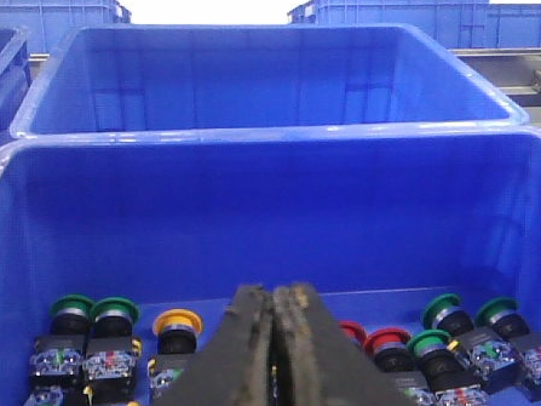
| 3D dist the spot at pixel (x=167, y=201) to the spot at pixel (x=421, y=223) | 8.6 inches |
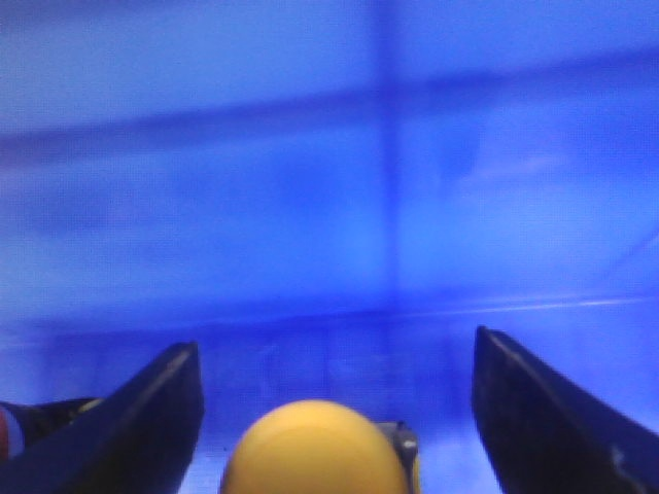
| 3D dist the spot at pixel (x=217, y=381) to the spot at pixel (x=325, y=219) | 4.1 inches |
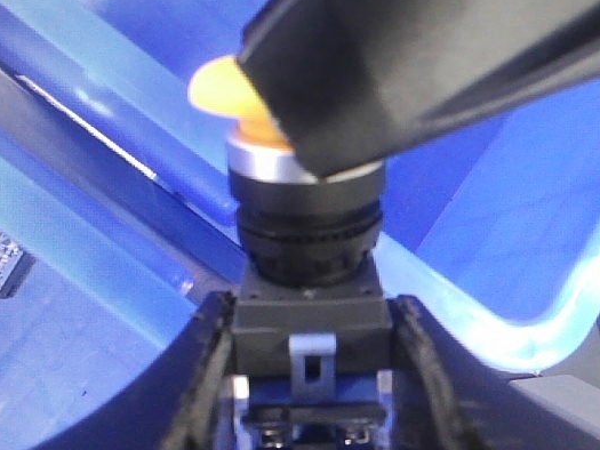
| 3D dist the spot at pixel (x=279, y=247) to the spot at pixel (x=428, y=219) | 10.7 inches |
